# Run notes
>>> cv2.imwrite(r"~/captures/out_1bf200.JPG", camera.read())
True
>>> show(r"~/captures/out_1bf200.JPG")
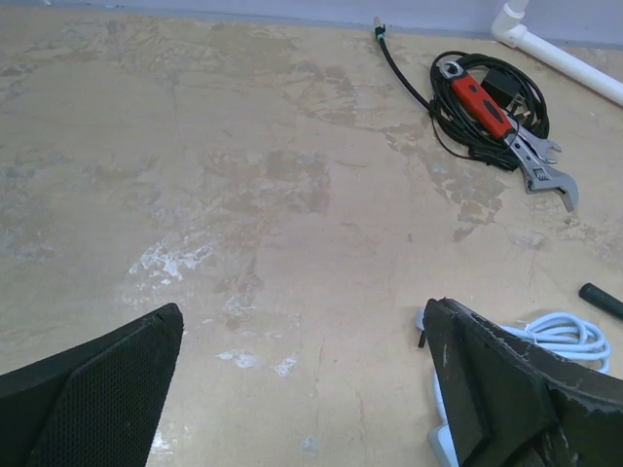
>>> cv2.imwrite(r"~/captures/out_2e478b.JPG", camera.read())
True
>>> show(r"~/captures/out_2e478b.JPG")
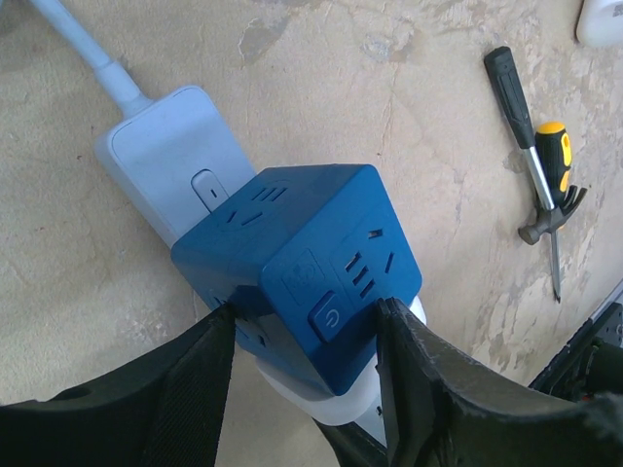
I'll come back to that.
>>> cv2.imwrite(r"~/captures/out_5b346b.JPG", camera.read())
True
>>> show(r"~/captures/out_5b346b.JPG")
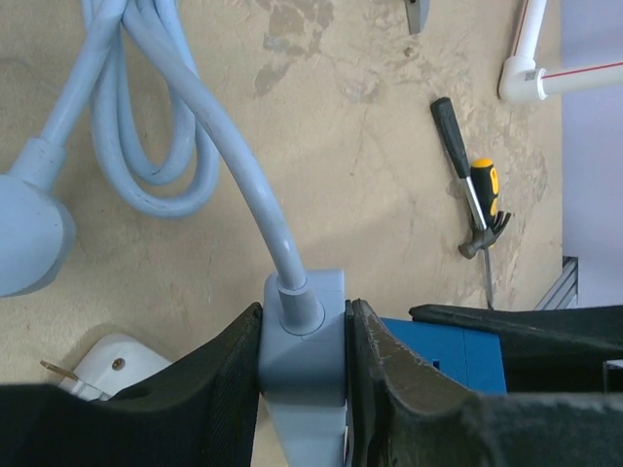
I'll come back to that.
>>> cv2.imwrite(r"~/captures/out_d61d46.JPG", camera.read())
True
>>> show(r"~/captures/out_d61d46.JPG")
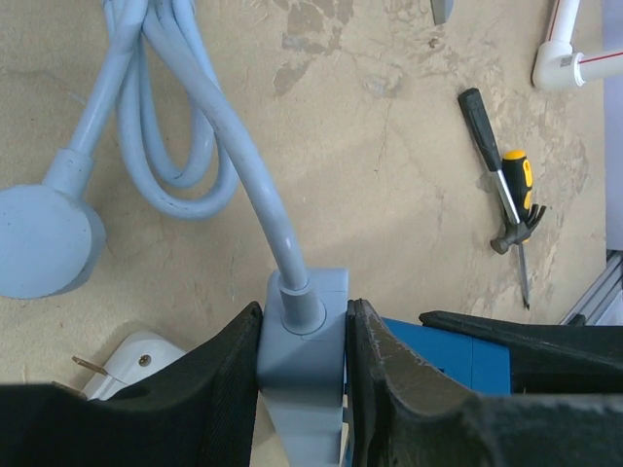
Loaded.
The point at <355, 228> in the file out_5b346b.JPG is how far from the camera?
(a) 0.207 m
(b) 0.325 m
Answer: b
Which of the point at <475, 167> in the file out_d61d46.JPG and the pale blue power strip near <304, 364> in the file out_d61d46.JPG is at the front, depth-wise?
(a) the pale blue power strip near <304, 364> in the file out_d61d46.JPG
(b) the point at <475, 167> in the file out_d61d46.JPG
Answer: a
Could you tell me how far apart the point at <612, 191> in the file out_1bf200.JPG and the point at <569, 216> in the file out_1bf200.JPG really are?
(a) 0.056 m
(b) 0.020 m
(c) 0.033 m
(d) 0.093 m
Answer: d
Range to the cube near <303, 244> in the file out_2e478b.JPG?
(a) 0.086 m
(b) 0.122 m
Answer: b
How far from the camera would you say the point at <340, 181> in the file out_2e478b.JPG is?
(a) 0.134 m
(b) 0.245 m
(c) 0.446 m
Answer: a
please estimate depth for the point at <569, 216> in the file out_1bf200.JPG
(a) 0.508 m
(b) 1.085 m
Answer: a
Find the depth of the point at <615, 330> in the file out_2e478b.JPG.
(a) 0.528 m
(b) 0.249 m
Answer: a
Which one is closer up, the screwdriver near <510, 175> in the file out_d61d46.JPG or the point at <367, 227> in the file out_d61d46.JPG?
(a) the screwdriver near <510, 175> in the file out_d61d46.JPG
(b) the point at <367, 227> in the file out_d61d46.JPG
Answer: b
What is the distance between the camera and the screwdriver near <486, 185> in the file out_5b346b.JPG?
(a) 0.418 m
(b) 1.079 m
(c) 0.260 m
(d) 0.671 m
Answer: a
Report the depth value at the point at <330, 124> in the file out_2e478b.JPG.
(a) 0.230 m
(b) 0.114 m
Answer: a
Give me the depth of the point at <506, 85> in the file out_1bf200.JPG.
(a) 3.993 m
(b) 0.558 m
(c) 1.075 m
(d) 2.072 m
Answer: b
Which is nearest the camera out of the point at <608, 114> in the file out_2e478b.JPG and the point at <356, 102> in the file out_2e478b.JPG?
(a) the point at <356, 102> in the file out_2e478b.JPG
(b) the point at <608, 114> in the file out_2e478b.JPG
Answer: a
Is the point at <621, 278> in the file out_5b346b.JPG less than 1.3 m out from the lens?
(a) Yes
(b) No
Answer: a
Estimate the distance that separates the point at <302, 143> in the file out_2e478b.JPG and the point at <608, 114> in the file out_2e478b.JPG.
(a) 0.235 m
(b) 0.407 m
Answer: b
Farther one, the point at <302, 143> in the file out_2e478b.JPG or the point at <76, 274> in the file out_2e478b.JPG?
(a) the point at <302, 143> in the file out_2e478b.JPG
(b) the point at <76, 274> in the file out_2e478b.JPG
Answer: a
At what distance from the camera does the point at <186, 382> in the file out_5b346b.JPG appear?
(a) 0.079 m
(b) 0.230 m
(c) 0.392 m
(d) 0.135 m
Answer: a
